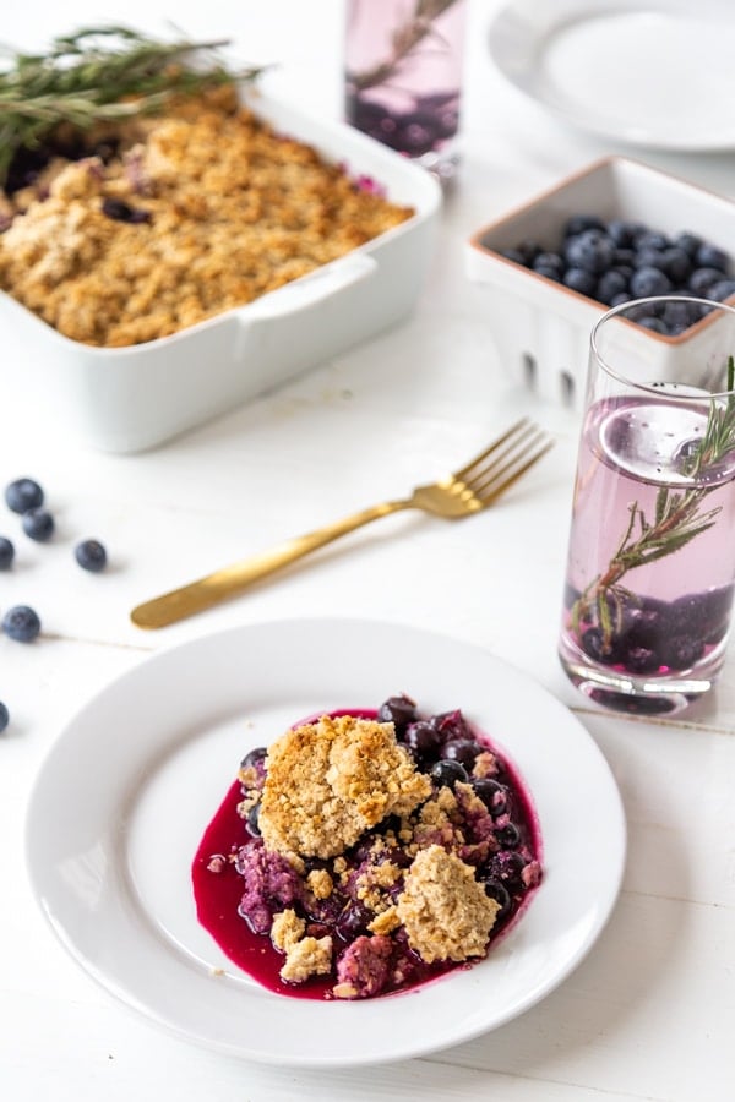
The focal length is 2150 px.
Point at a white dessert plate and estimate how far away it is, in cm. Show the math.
Pixel: (184, 775)
Edge pixels: (27, 829), (620, 839)
Size in the image = sqrt((620 - 27)^2 + (839 - 829)^2) = 593 px
Physical size: about 20.4 cm
Distance from the camera = focal length * physical size / size in the image = 2150 * 20.4 / 593 = 74.0 cm
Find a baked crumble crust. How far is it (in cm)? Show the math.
Pixel: (335, 785)
Edge pixels: (259, 822), (406, 752)
Size in the image = sqrt((406 - 259)^2 + (822 - 752)^2) = 163 px
Physical size: about 5.5 cm
Distance from the camera = focal length * physical size / size in the image = 2150 * 5.5 / 163 = 72.5 cm
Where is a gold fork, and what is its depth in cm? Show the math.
Pixel: (428, 498)
Edge pixels: (134, 620), (549, 443)
Size in the image = sqrt((549 - 134)^2 + (620 - 443)^2) = 451 px
Physical size: about 18.8 cm
Distance from the camera = focal length * physical size / size in the image = 2150 * 18.8 / 451 = 89.6 cm
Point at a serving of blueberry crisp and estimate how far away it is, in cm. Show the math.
Pixel: (366, 854)
Edge pixels: (197, 915), (526, 797)
Size in the image = sqrt((526 - 197)^2 + (915 - 797)^2) = 350 px
Physical size: about 11.6 cm
Distance from the camera = focal length * physical size / size in the image = 2150 * 11.6 / 350 = 71.3 cm
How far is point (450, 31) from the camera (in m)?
1.040
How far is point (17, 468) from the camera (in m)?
0.918
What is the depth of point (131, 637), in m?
0.838
